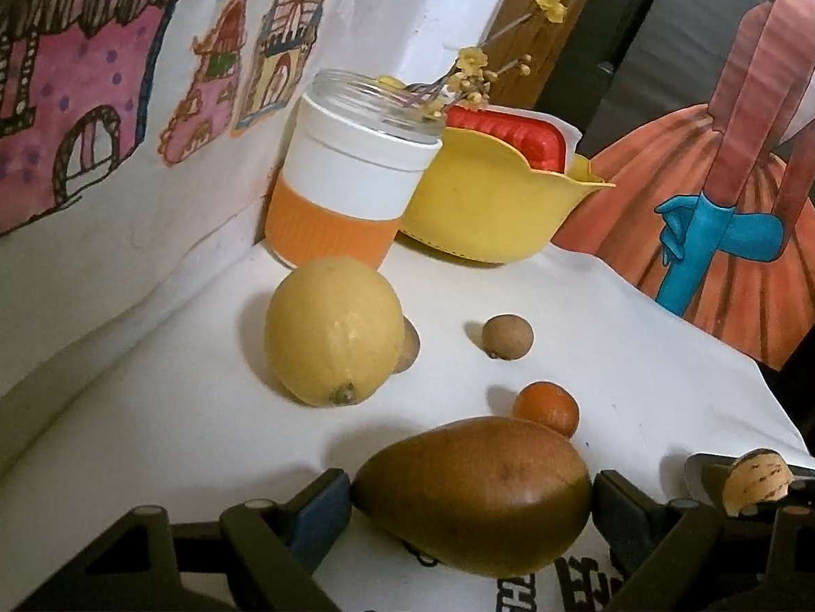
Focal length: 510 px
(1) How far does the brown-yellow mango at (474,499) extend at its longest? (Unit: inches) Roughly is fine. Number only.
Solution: 3
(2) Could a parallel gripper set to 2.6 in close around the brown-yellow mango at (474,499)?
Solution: yes
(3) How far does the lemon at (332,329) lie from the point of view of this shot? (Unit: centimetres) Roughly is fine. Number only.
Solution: 17
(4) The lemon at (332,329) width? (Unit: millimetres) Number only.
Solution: 55
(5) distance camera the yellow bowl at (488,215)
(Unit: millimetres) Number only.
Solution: 343
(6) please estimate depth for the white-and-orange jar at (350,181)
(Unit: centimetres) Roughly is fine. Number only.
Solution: 25
